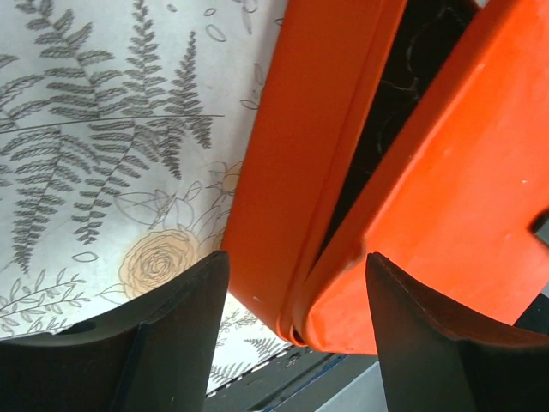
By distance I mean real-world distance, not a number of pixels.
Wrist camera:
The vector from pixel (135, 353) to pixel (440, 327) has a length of 57 millimetres.
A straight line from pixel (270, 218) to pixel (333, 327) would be 57 millimetres long.
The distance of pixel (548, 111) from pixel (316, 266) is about 120 millimetres.
